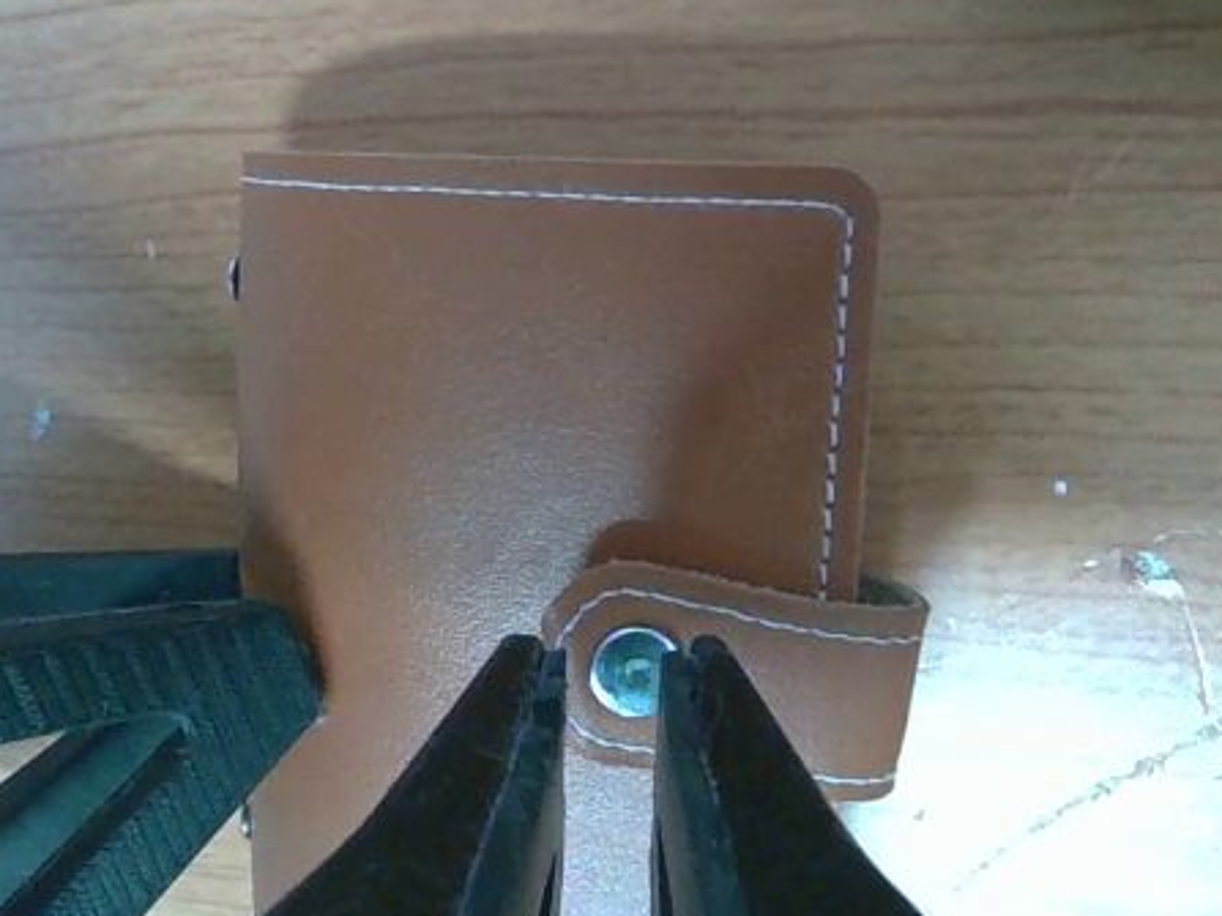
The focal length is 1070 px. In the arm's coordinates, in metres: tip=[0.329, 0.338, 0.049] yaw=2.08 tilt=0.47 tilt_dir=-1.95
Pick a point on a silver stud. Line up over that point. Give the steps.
Silver stud: at (627, 657)
Spot straight below the gripper: (663, 623)
Error right in the image ≈ -0.003 m
Error up in the image ≈ -0.004 m
Image right, in the arm's axes = (cos(yaw), sin(yaw)) = (cos(2.08), sin(2.08)) = (-0.487, 0.873)
Image up, in the arm's axes = (-sin(yaw), cos(yaw)) = (-0.873, -0.487)
Move = error right · image right + error up · image up = -0.003 · (-0.487, 0.873) + (-0.004) · (-0.873, -0.487) = (0.005, -0.001) m
New position = tip + move = (0.329, 0.338) + (0.005, -0.001) = (0.334, 0.337) m
Distance to move = √(0.005² + (-0.001)²) = 0.005 m
Lined up to begin with (within 0.02 m)? 0.005 < 0.02, so yes
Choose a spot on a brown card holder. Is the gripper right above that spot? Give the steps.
Brown card holder: at (556, 397)
Spot straight below the gripper: (663, 623)
Error right in the image ≈ -0.012 m
Error up in the image ≈ 0.022 m
Image right, in the arm's axes = (cos(yaw), sin(yaw)) = (cos(2.08), sin(2.08)) = (-0.487, 0.873)
Image up, in the arm's axes = (-sin(yaw), cos(yaw)) = (-0.873, -0.487)
Move = error right · image right + error up · image up = -0.012 · (-0.487, 0.873) + 0.022 · (-0.873, -0.487) = (-0.013, -0.021) m
New position = tip + move = (0.329, 0.338) + (-0.013, -0.021) = (0.316, 0.317) m
Distance to move = √((-0.013)² + (-0.021)²) = 0.025 m
Lined up (within 0.02 m)? 0.025 ≥ 0.02, so no
